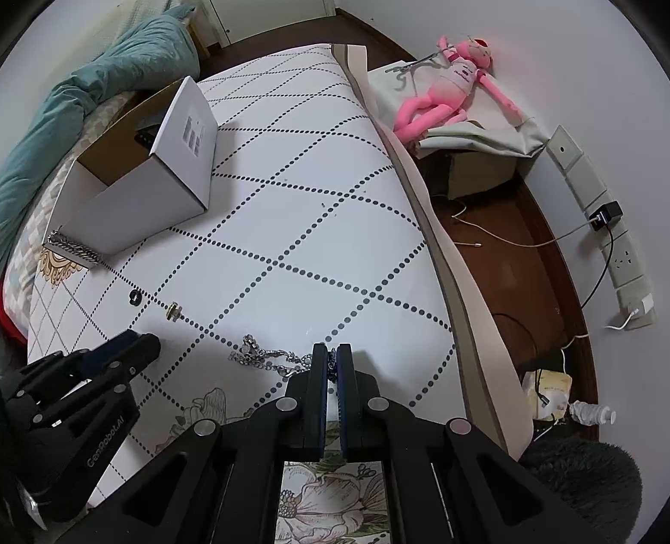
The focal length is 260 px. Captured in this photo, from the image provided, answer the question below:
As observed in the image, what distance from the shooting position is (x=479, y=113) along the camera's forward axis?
505mm

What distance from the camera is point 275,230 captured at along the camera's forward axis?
6.69 inches

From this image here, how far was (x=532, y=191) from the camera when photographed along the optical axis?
20.93 inches

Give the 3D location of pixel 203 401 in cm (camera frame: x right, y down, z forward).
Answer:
(-8.3, 8.1, 13.8)

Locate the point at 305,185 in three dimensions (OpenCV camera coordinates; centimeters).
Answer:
(-2.1, -6.1, 17.8)

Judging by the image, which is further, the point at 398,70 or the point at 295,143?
the point at 398,70

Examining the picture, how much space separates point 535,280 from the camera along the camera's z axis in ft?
1.773

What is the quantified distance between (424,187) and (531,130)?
0.510 metres

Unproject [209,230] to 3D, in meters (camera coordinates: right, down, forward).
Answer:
(-0.093, -0.031, 0.179)

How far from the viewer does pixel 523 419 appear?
124 mm

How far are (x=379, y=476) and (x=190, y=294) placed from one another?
0.166m

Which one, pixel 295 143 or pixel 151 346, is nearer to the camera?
pixel 151 346

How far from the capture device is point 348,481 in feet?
0.368

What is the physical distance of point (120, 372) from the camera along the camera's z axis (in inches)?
3.99

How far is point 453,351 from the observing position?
5.43 inches

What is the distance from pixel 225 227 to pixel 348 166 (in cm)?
9.8

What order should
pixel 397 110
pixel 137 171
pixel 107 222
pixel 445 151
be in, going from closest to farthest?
pixel 137 171
pixel 107 222
pixel 445 151
pixel 397 110

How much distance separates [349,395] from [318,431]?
18 mm

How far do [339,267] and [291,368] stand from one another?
0.210 ft

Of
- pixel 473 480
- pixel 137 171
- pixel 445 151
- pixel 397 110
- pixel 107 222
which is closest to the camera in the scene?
pixel 473 480

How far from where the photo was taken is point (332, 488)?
11.2cm

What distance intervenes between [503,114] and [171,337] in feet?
2.495

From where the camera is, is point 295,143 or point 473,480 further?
point 295,143
